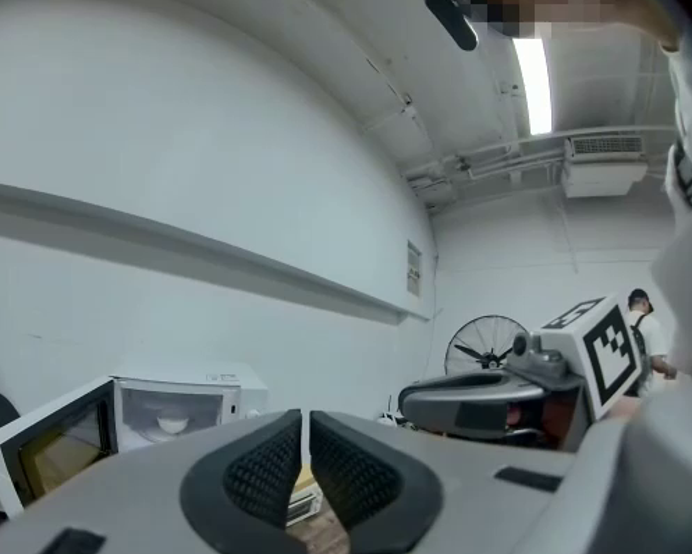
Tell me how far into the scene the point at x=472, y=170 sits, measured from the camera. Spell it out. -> Two hundred forty-six centimetres
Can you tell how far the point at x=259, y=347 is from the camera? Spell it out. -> One hundred five centimetres
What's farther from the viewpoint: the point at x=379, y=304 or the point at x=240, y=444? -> The point at x=379, y=304
